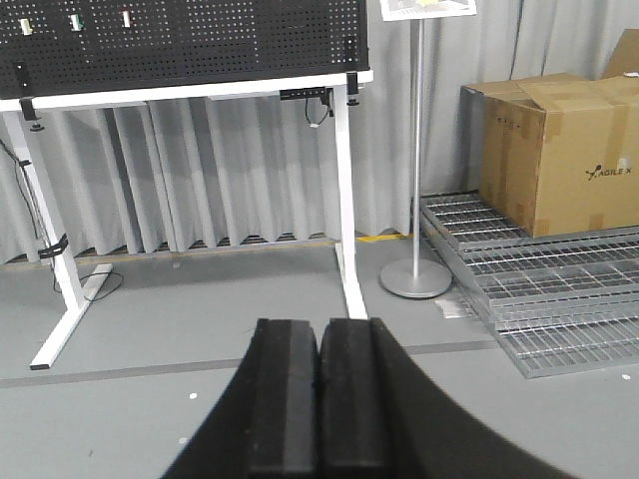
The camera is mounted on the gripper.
Query: So which is further, the spot at pixel <502, 24> or the white switches at <75, 20>?
Result: spot at pixel <502, 24>
Query: Need depth of the spot at pixel <629, 356> from the camera. In metres, please. No need to be exact. Leave out the unit.
Result: 1.4
Query: What is the direct line distance between the spot at pixel <584, 457> and the white switches at <75, 20>? In metres, please. No need to be exact. Leave out the unit.
Result: 1.6
Query: What is the distance between the camera and the spot at pixel <216, 78>? In metres, please. No need to be exact. Leave out the unit.
Result: 1.4
Query: Which lies at a shorter distance from the camera: the spot at pixel <584, 457> or the spot at pixel <160, 68>?
Result: spot at pixel <584, 457>
Query: Does the spot at pixel <327, 79> lie beyond 2.1 m of the camera? True or false?
Result: False
Query: From where this photo was taken, how far away is the spot at pixel <37, 17>? In metres, please. No need to be exact. Leave out the unit.
Result: 1.3
Query: Distance from the spot at pixel <160, 68> to the spot at pixel <502, 24>? In metres, please. No need to be exact. Leave out the unit.
Result: 1.5
